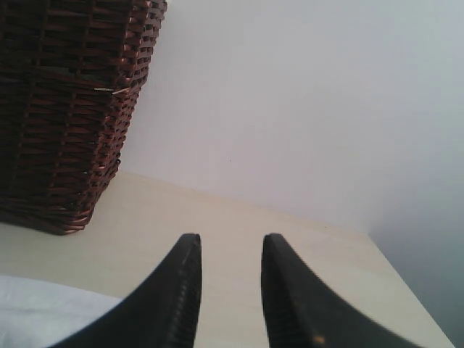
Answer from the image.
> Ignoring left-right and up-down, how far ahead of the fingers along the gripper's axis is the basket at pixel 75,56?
30.0 cm
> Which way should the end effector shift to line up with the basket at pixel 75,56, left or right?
Left
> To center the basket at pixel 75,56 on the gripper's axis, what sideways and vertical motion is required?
16.2 cm left, 4.1 cm up
